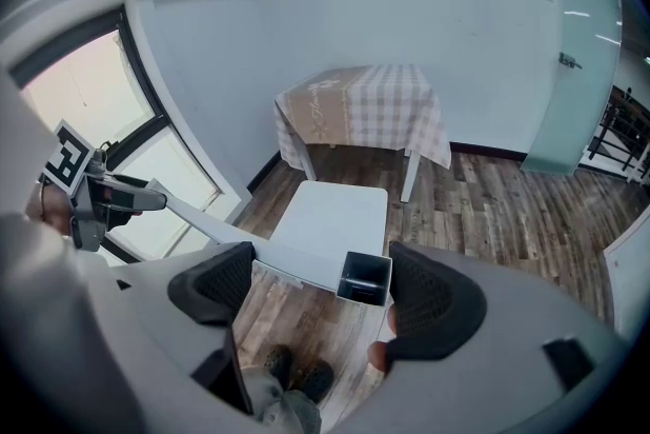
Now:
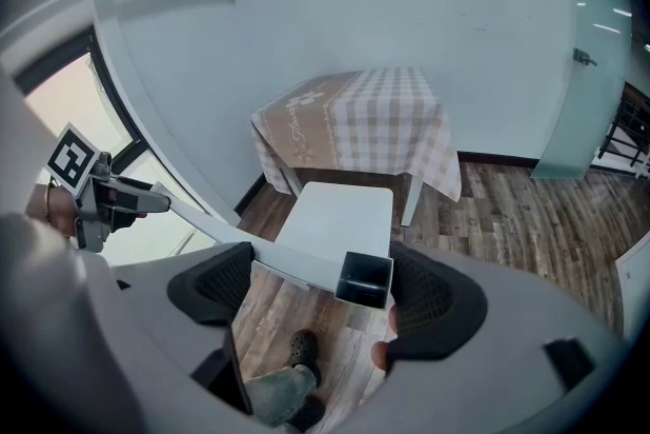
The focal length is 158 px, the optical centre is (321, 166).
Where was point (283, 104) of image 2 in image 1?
[305, 88]
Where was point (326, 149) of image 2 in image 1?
[341, 125]
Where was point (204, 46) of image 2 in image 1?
[228, 35]
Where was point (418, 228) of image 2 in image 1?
[415, 204]
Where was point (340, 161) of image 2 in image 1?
[351, 137]
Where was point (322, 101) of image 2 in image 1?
[340, 86]
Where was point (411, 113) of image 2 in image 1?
[410, 96]
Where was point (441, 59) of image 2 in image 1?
[438, 58]
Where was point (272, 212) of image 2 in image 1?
[283, 190]
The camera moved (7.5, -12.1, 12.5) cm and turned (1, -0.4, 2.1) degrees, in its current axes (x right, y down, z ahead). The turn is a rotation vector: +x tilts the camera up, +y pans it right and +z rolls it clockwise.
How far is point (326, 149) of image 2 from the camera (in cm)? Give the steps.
Same point in image 1: (341, 125)
Lens distortion: small
Corrected for the turn = (341, 125) rotated by (-1, 0.4, -2.1) degrees = (341, 127)
Shift in y = 127 − 149 = -22 px
Pixels from centre = 127 − 166 = -39 px
Depth = (focal length × move down − pixels from centre × move ahead) / shift = (158 × (-12.1) − (-39) × 12.5) / (-22) = (-1911.8 − (-487.5)) / (-22) = -1424.3 / (-22) = 64.7 cm
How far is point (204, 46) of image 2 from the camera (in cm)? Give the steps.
Same point in image 1: (228, 35)
Lens distortion: too large to triangulate
Depth by eye ≈ 78.0 cm
